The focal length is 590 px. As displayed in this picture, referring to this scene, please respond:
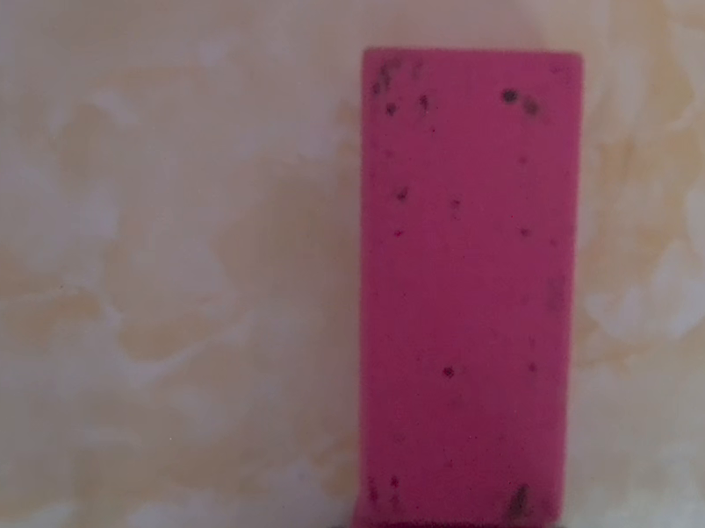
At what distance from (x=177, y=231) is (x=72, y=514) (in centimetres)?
4.7

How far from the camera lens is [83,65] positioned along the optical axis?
9.3cm

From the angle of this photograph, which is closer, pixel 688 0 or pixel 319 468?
pixel 688 0

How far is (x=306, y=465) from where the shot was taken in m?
0.10

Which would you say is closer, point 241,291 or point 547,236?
point 547,236

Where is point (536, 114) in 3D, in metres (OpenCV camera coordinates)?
(0.023, -0.017, 0.069)

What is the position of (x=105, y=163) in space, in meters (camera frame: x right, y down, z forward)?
(-0.036, -0.015, 0.095)

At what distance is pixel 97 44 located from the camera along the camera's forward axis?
9.2 cm

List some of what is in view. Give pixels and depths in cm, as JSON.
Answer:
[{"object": "single magenta block", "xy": [471, 283], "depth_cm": 7.3}]

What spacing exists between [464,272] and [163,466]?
0.194 feet

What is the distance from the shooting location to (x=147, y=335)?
0.10 m

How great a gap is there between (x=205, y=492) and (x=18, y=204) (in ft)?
0.17

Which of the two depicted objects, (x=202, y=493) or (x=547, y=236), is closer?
(x=547, y=236)

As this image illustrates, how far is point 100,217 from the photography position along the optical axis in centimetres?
9.7

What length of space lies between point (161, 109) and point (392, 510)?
0.06 meters

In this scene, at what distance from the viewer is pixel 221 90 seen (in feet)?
0.30

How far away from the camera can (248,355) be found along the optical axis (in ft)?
0.32

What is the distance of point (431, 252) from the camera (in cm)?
7.4
